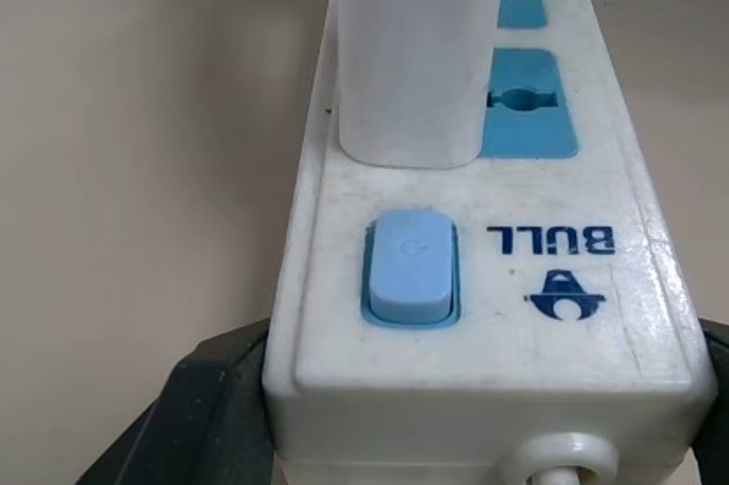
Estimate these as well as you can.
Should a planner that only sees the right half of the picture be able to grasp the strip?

Yes

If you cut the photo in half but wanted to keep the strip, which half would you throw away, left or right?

Left

